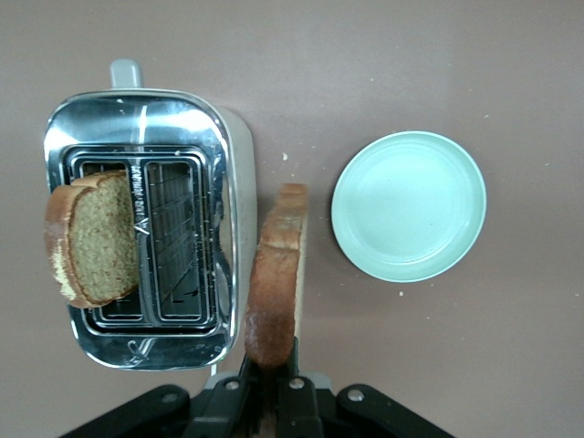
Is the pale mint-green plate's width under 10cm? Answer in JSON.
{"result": false}
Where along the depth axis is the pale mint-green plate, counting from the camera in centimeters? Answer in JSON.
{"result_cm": 47.1}
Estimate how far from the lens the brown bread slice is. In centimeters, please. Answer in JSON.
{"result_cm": 26.8}
